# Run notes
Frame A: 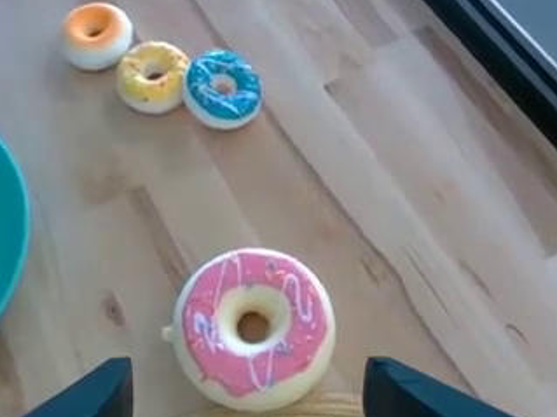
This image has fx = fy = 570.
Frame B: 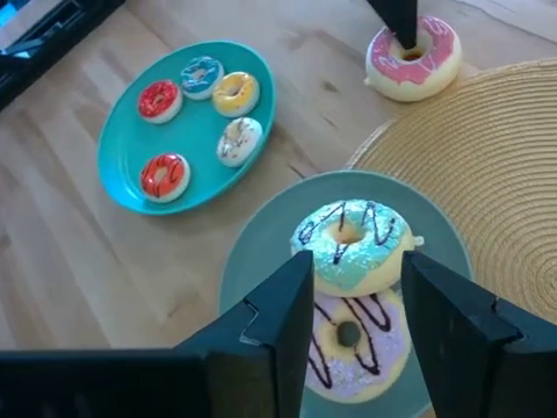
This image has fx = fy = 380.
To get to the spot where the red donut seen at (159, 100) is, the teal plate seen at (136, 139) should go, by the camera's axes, 2.7 cm right, 4.1 cm up and 0.5 cm back.
